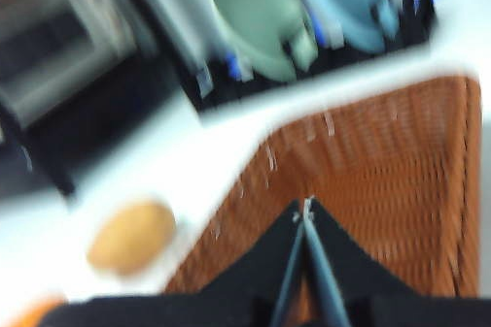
### How far is the basket seen at 390,161 beyond where the jaws currently end, along the gripper axis?
[A] 90 millimeters [B] 246 millimeters [C] 149 millimeters
B

### To point the jaws dead-on at the potato seen at 133,237, how much should they move horizontally and vertically in the gripper frame?
[A] 158 millimeters left and 170 millimeters down [B] 158 millimeters right and 170 millimeters down [C] 158 millimeters left and 170 millimeters up [D] 158 millimeters right and 170 millimeters up
A

### Which way should I jog the tool to line it up with the basket seen at 390,161, left or right?
[A] right [B] left
A

### Suppose you drive the end effector forward by 200 millimeters. Would you still come up short of the potato seen at 133,237?
[A] No [B] Yes
B

